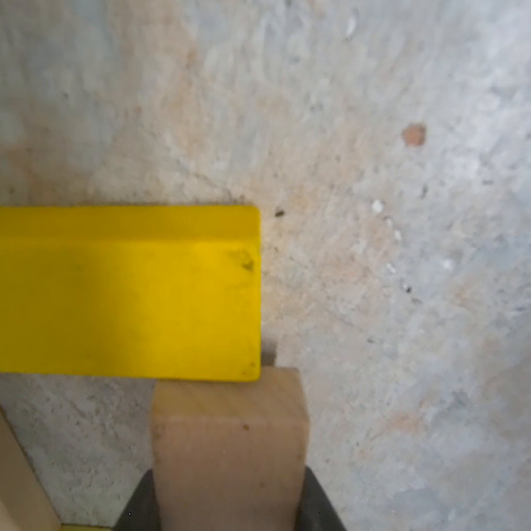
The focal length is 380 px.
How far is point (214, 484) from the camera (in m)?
0.07
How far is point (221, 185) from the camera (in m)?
0.07
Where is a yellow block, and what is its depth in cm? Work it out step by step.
Position in the image: (85, 292)
Edge pixels: (10, 208), (10, 371)
Apparent span = 371 - 208 = 163 px
Actual span ~ 2.9 cm
Depth = focal length * actual span / apparent span = 380 * 2.9 / 163 = 6.8 cm
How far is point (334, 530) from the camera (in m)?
0.07
